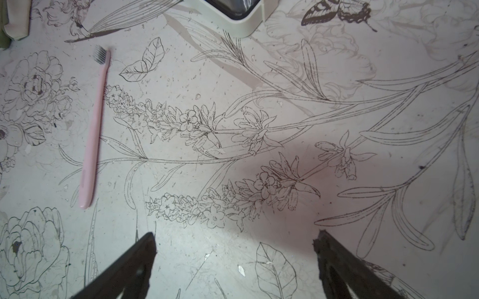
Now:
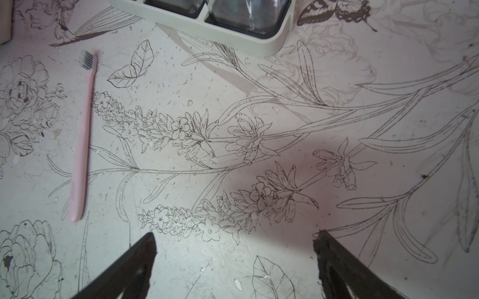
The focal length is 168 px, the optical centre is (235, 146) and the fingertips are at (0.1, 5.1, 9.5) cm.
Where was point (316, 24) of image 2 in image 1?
[319, 24]
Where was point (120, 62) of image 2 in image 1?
[132, 58]
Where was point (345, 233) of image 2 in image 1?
[345, 221]
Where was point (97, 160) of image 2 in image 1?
[107, 150]
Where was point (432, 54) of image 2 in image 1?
[428, 53]
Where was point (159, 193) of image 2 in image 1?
[166, 181]
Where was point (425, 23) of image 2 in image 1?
[423, 24]
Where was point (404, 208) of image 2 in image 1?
[402, 197]
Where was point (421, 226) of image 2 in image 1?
[419, 215]
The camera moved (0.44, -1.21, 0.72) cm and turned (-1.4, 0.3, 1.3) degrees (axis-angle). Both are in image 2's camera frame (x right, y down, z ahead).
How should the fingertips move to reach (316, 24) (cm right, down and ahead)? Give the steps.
In image 1: (319, 24)
Lens distortion: small
With the camera's turn undone = (319, 24) rotated by (1.4, -0.3, -1.3) degrees = (317, 16)
Parallax in y = 16 − 24 = -8 px, too small to triangulate
Depth ≈ 15.7 cm
Right of the camera ≈ 7.6 cm
Down from the camera ≈ -10.7 cm
Offset = (right, down, depth) − fingertips = (7.6, -10.7, 15.7) − (0.1, 5.1, 9.5) = (7.5, -15.8, 6.2) cm
Is that point where the fingertips would close? no
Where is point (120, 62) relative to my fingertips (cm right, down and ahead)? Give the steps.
In image 1: (132, 58)
Lens distortion: small
With the camera's turn undone = (132, 58) rotated by (1.4, -0.3, -1.3) degrees = (127, 55)
Parallax in x = 127 − 120 = 7 px, too small to triangulate
Depth ≈ 20.0 cm
Right of the camera ≈ -13.6 cm
Down from the camera ≈ -9.3 cm
Offset = (right, down, depth) − fingertips = (-13.6, -9.3, 20.0) − (0.1, 5.1, 9.5) = (-13.7, -14.4, 10.5) cm
Is that point where the fingertips would close? no
